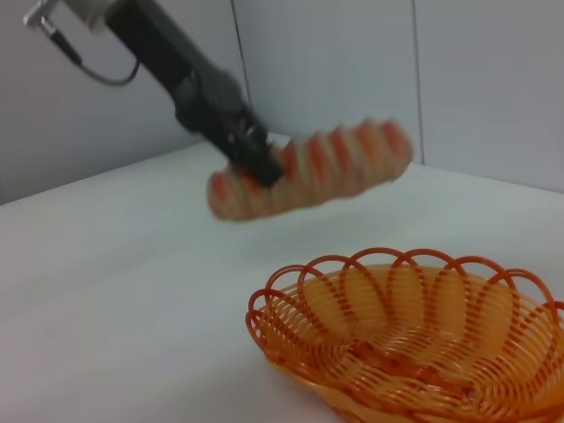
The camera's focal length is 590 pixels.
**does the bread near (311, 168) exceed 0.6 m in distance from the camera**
No

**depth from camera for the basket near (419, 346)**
The basket near (419, 346) appears at a camera distance of 0.363 m.

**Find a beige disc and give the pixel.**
I can't spot any beige disc.

